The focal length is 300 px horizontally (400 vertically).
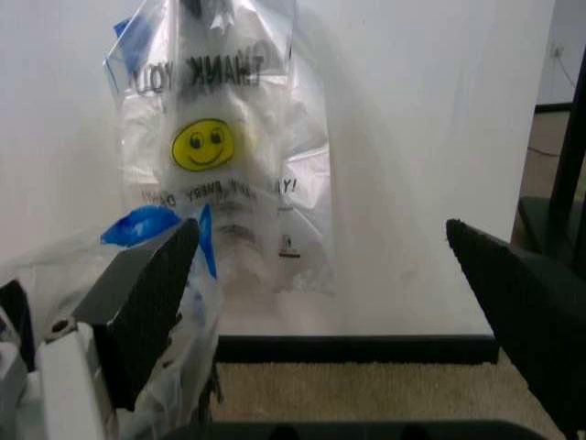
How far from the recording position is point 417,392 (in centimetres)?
55.7

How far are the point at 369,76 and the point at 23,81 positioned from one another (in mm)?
596

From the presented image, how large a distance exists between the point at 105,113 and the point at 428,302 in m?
0.65

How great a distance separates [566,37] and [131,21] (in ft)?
10.23

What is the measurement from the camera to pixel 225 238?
0.53 meters

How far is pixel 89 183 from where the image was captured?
22.23 inches

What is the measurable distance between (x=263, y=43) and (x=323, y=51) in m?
0.11

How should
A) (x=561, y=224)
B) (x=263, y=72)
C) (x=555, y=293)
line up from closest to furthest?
(x=555, y=293) < (x=263, y=72) < (x=561, y=224)

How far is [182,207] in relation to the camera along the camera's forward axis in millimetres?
465

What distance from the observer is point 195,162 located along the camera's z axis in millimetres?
464

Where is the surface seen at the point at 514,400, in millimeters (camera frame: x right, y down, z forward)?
(405, 238, 523)

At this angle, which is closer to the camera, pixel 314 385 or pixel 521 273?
pixel 521 273

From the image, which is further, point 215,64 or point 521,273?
point 215,64

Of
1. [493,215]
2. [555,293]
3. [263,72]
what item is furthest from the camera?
[493,215]

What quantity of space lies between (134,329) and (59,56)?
1.959 feet

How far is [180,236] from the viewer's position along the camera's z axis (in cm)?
10.4

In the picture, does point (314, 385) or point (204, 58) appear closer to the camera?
point (204, 58)

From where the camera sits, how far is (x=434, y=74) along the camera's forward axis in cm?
45.2

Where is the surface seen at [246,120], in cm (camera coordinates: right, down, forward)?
(-6.2, -11.3, 44.0)

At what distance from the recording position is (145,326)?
3.17 inches

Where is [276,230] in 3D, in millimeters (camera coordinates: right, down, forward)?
(-18, 9, 435)

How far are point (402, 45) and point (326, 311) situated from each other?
1.246ft

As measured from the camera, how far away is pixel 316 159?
395mm
